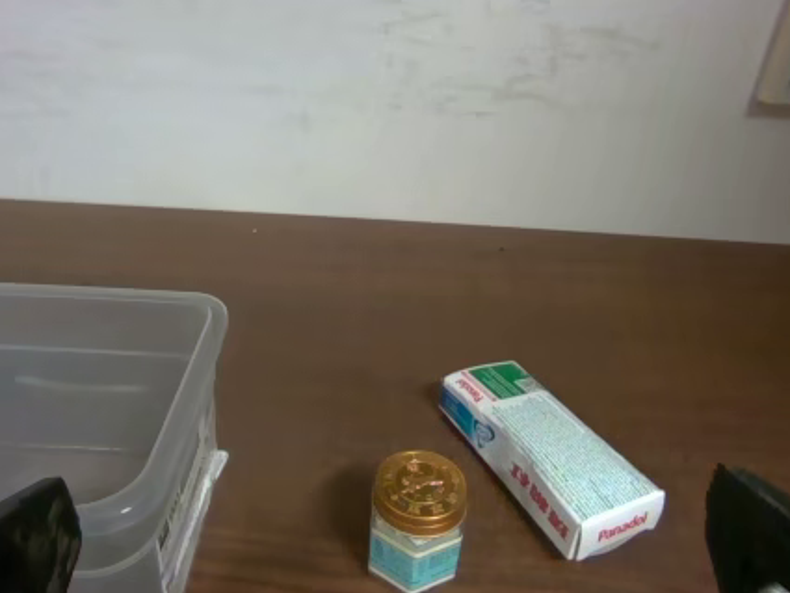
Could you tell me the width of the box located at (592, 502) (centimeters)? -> It measures about 5.1 cm.
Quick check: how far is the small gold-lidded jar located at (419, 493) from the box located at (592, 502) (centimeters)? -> About 8.5 cm apart.
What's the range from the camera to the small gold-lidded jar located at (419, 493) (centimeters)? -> Roughly 24.8 cm from the viewpoint.
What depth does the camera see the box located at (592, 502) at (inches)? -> I'd say 10.7 in.
